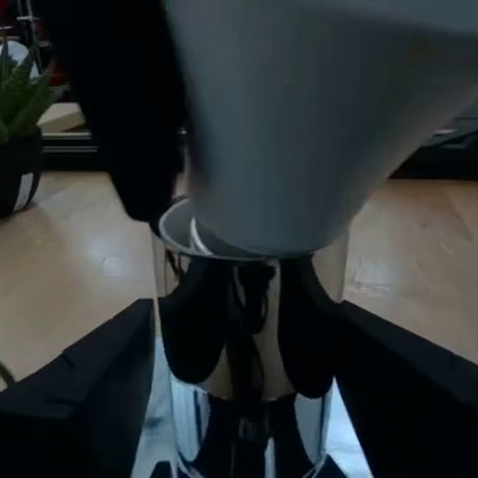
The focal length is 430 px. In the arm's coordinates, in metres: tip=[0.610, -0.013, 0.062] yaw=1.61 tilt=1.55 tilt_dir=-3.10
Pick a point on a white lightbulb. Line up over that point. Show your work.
White lightbulb: at (331, 120)
Where the gripper would land: (240, 457)
Error right in the picture ≈ 0.007 m
Error up in the picture ≈ -0.043 m (measured parallel to the ground, though from here the point appears above the landing spot)
Picture right, in the arm's axes = (cos(yaw), sin(yaw)) = (cos(1.61), sin(1.61)) = (-0.039, 0.999)
Picture up, in the arm's axes = (-sin(yaw), cos(yaw)) = (-0.999, -0.039)
Move = error right × picture right + error up × picture up = 0.007 × (-0.039, 0.999) + (-0.043) × (-0.999, -0.039) = (0.043, 0.009) m
New position = tip + move = (0.610, -0.013) + (0.043, 0.009) = (0.653, -0.004) m
Distance to move = √(0.043² + 0.009²) = 0.044 m
Lined up to begin with (within 0.02 m)? 0.044 ≥ 0.02, so no
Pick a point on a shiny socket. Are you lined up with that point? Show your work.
Shiny socket: at (246, 347)
Where the gripper would land: (240, 457)
Error right in the picture ≈ -0.001 m
Error up in the picture ≈ -0.028 m (measured parallel to the ground, though from here the point appears above the landing spot)
Picture right, in the arm's axes = (cos(yaw), sin(yaw)) = (cos(1.61), sin(1.61)) = (-0.039, 0.999)
Picture up, in the arm's axes = (-sin(yaw), cos(yaw)) = (-0.999, -0.039)
Move = error right × picture right + error up × picture up = -0.001 × (-0.039, 0.999) + (-0.028) × (-0.999, -0.039) = (0.028, 0.000) m
New position = tip + move = (0.610, -0.013) + (0.028, 0.000) = (0.638, -0.013) m
Distance to move = √(0.028² + 0.000²) = 0.028 m
Lined up (within 0.02 m)? 0.028 ≥ 0.02, so no
